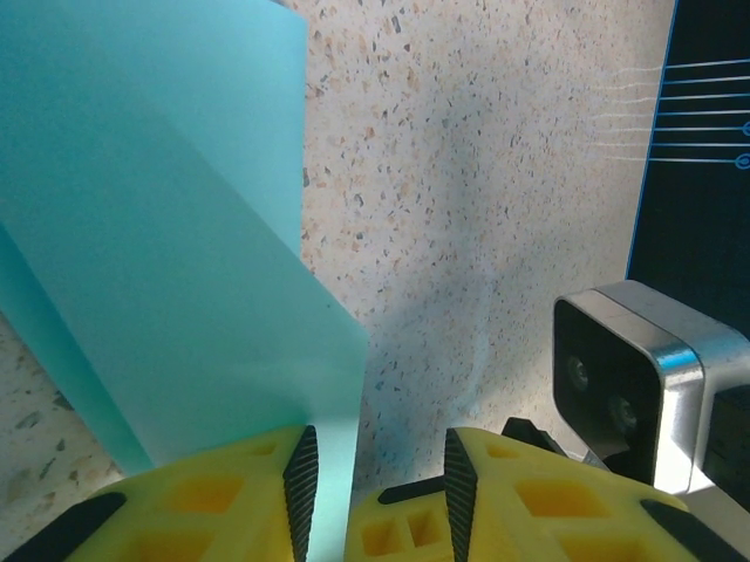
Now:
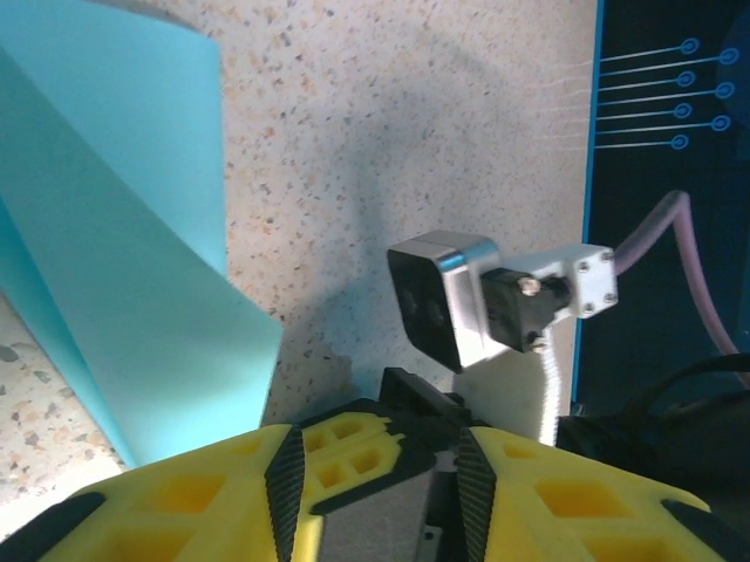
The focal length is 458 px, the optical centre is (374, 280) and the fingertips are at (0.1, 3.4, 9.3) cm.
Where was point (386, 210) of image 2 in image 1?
[468, 224]
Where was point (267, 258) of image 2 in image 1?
[353, 279]
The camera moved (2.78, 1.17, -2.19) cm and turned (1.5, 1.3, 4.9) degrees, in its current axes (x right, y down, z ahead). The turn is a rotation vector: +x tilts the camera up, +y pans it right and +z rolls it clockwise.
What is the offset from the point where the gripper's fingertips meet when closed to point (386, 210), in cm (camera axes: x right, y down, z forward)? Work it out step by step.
Same point in image 1: (468, 224)
Lens distortion: small
Corrected for the turn = (468, 224) rotated by (-1.5, -1.3, -4.9) degrees = (452, 229)
Disparity in x = 452 − 386 = 66 px
Pixels from centre = 452 − 374 = 78 px
Depth = (focal length × move right − pixels from centre × move ahead) ÷ disparity = (458 × 2.78 − 78 × (-2.19)) ÷ 66 = (1273.24 − (-170.82)) ÷ 66 = 1444.06 ÷ 66 = 21.9 cm
Right of the camera = (x − centre x) × depth ÷ focal length = (386 − 374) × 21.9 ÷ 458 = 0.6 cm
Down from the camera = (y − centre y) × depth ÷ focal length = (210 − 280) × 21.9 ÷ 458 = -3.3 cm
From the fingertips = (right, down, depth) − fingertips = (0.6, -3.3, 21.9) − (0.1, 3.4, 9.3) = (0.5, -6.7, 12.6) cm
Between the fingers? no
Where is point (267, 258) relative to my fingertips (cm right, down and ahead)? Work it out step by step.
Same point in image 1: (353, 279)
Lens distortion: small
Corrected for the turn = (353, 279) rotated by (-1.5, -1.3, -4.9) degrees = (343, 293)
Disparity in x = 343 − 267 = 76 px
Pixels from centre = 343 − 374 = -31 px
Depth = (focal length × move right − pixels from centre × move ahead) ÷ disparity = (458 × 2.78 − (-31) × (-2.19)) ÷ 76 = (1273.24 − 67.89) ÷ 76 = 1205.35 ÷ 76 = 15.9 cm
Right of the camera = (x − centre x) × depth ÷ focal length = (267 − 374) × 15.9 ÷ 458 = -3.7 cm
Down from the camera = (y − centre y) × depth ÷ focal length = (258 − 280) × 15.9 ÷ 458 = -0.8 cm
From the fingertips = (right, down, depth) − fingertips = (-3.7, -0.8, 15.9) − (0.1, 3.4, 9.3) = (-3.8, -4.2, 6.6) cm
Between the fingers? no
